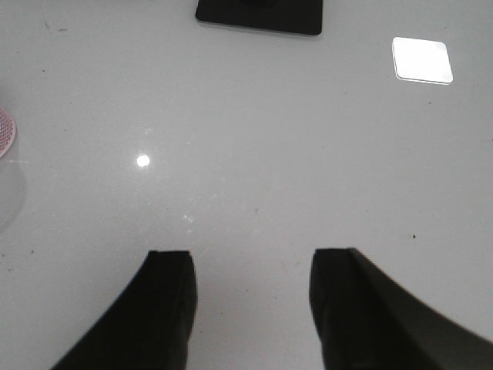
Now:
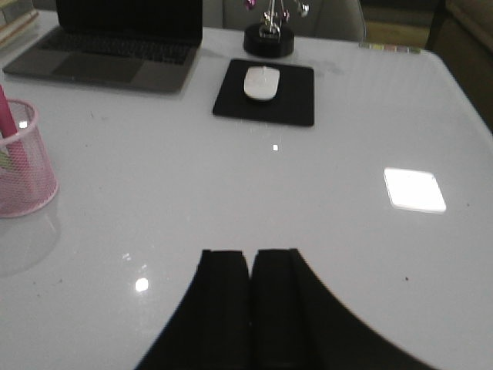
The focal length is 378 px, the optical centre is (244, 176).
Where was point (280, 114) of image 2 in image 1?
[280, 17]
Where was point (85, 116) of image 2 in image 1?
[39, 27]
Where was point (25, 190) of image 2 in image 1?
out of view
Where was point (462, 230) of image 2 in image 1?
[483, 172]
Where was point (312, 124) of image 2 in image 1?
[320, 31]
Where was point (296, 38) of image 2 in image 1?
out of view
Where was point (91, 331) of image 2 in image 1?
[72, 311]
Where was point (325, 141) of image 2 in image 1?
[333, 56]
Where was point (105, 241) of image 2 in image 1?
[78, 201]
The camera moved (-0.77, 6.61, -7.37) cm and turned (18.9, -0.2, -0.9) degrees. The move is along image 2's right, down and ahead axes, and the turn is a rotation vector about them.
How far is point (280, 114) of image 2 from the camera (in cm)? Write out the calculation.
Match in image 1: (280, 17)
Lens distortion: small
With the camera's turn undone = (280, 17) rotated by (-18.9, 0.2, 0.9) degrees = (280, 151)
Disparity in y = 151 - 114 = 37 px
Pixels from centre = 151 - 176 = -25 px
Depth = (focal length * move down - pixels from centre * move ahead) / disparity = (378 * 6.61 - (-25) * (-7.37)) / 37 = (2498.58 - 184.25) / 37 = 2314.33 / 37 = 62.5 cm
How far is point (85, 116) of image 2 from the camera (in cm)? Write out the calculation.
Match in image 1: (39, 27)
Lens distortion: small
With the camera's turn undone = (39, 27) rotated by (-18.9, 0.2, 0.9) degrees = (56, 156)
Disparity in y = 156 - 116 = 40 px
Pixels from centre = 156 - 176 = -20 px
Depth = (focal length * move down - pixels from centre * move ahead) / disparity = (378 * 6.61 - (-20) * (-7.37)) / 40 = (2498.58 - 147.4) / 40 = 2351.18 / 40 = 58.8 cm
